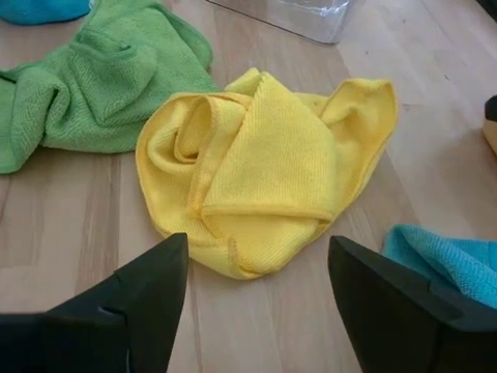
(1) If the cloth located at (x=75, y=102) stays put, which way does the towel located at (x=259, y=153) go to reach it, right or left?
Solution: left
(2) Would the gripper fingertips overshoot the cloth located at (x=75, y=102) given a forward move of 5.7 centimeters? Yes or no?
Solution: no
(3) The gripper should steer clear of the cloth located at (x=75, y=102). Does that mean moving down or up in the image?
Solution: down
